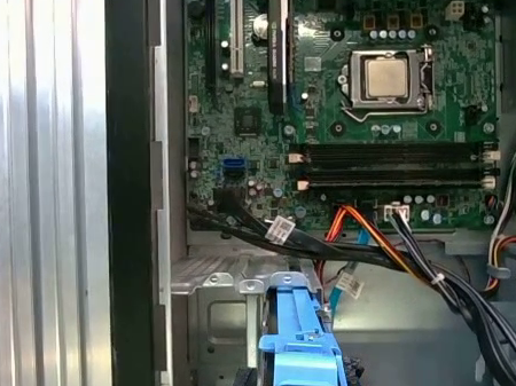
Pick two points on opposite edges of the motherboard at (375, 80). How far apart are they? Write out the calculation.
Physical size ≈ 24.3 cm
Edges: (187, 80), (495, 80)
Size in the image = 495 - 187 = 308 px
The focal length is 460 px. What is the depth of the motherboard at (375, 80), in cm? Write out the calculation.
Depth = focal length · physical size / size in the image = 460 · 24.3 / 308 = 36.3 cm
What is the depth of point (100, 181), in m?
0.382
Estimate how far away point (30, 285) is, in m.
0.384
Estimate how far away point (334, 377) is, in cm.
11.6
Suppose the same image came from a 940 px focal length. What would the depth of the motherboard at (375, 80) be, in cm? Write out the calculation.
Depth = focal length · physical size / size in the image = 940 · 24.3 / 308 = 74.2 cm
